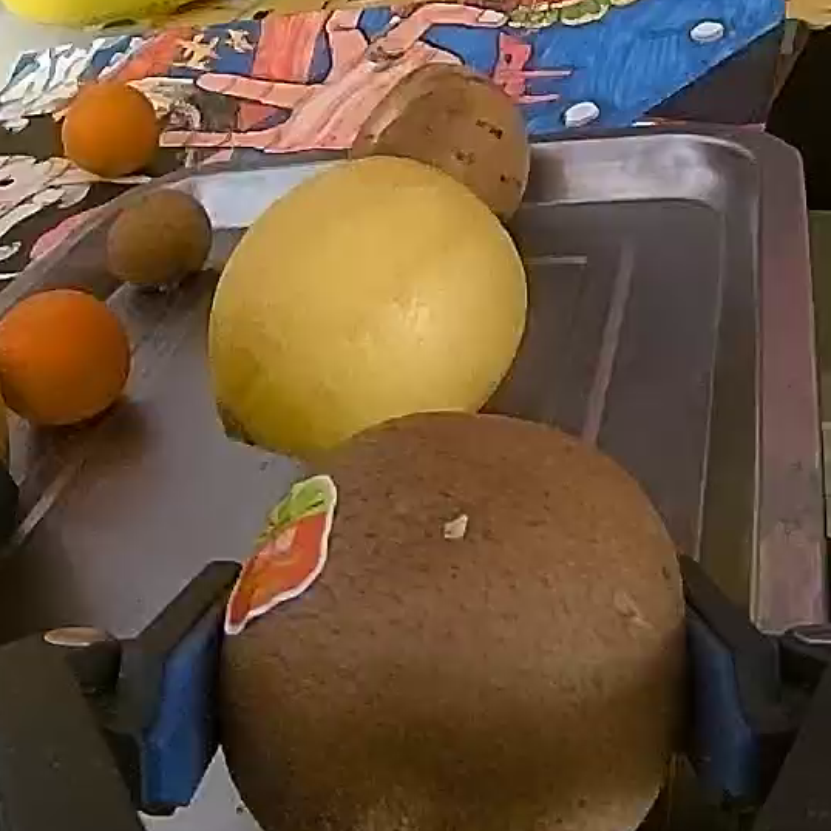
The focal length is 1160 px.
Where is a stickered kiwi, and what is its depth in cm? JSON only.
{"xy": [456, 652], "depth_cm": 10.2}
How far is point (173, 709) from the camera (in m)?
0.10
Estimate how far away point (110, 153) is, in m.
0.39
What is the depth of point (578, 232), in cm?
29.1
